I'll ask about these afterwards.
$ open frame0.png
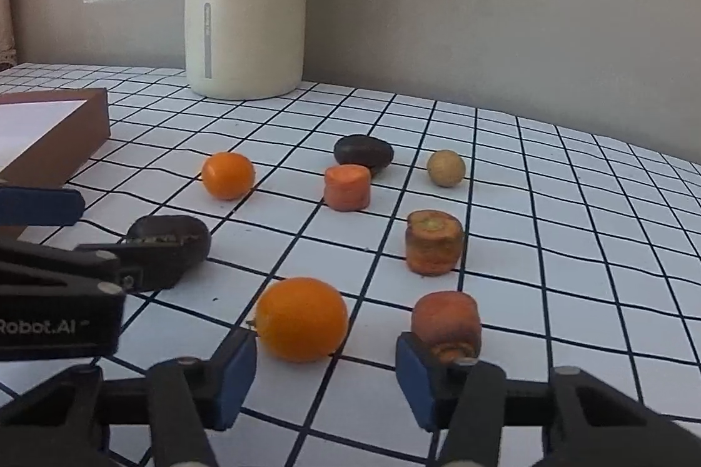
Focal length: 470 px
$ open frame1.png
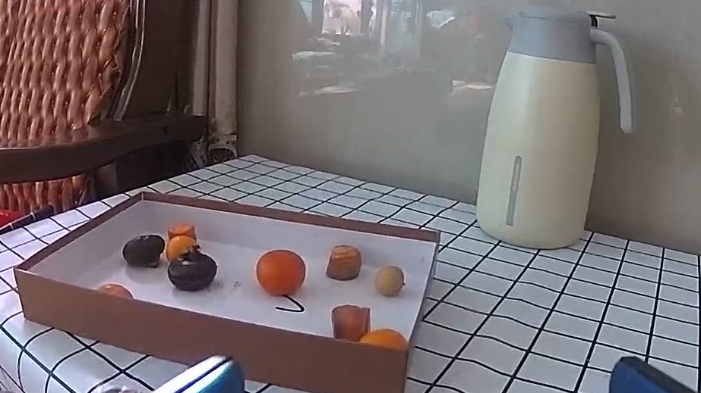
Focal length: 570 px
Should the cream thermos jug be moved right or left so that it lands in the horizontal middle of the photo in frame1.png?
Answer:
left
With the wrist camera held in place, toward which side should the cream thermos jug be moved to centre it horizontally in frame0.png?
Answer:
right
